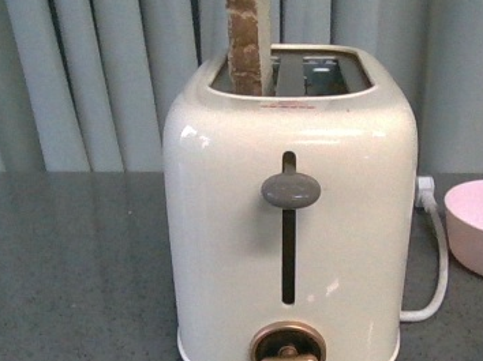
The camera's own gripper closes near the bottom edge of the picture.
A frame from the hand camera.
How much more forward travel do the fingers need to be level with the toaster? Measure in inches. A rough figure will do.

5 in.

